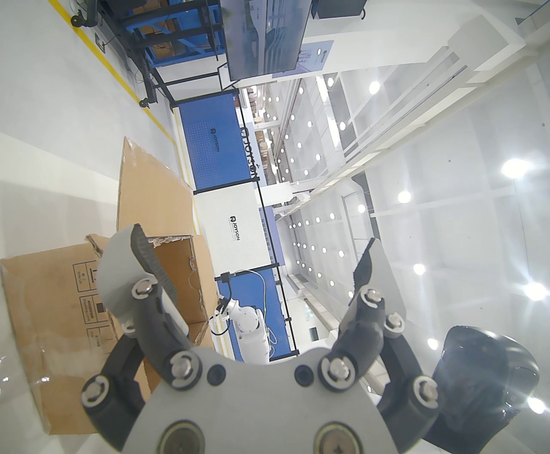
(1) How far does pixel (349, 116) lie from the point of view of this shot?
Solution: 5.26m
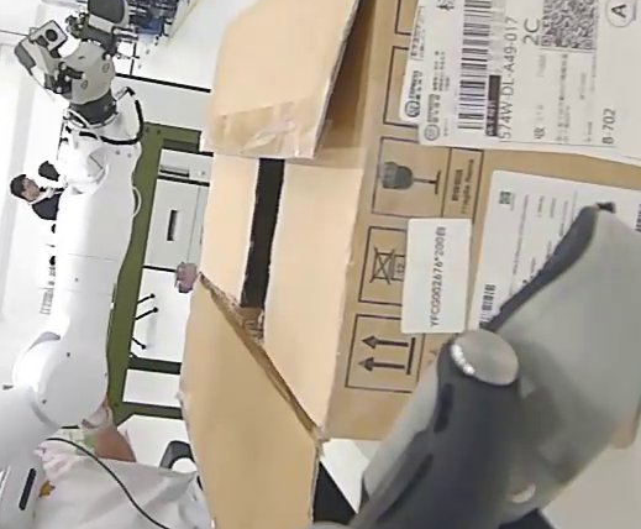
(2) How far does pixel (616, 392) lie from the point of view of this shot?
Solution: 0.09m
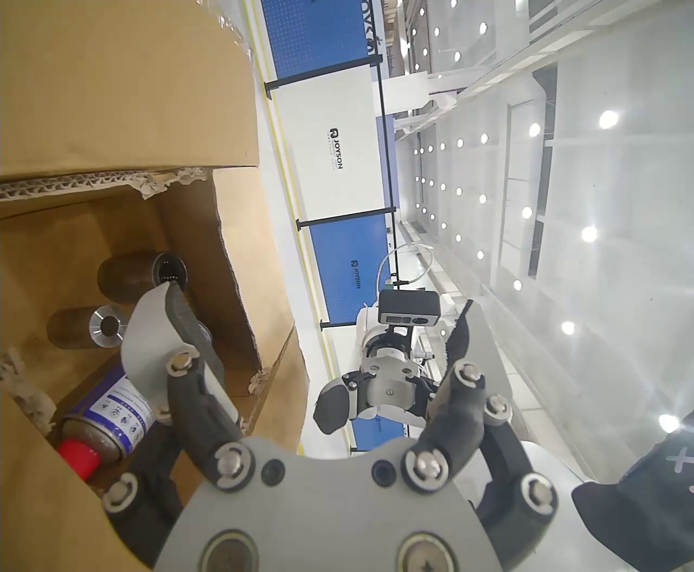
(3) How far does pixel (605, 367) lie from the point of view of this shot?
Solution: 3.94m
